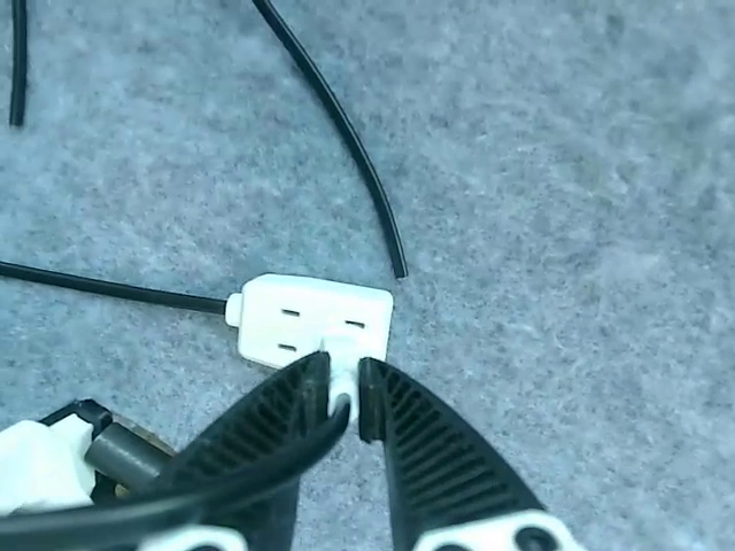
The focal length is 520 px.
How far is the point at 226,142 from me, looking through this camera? 17.4 cm
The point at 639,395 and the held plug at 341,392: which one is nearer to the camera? the held plug at 341,392
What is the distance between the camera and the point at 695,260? 16.5 cm
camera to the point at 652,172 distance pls 16.1 cm
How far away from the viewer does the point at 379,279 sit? 17.7 cm
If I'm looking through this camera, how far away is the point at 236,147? 17.4 cm
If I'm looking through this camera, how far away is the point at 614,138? 16.1 cm
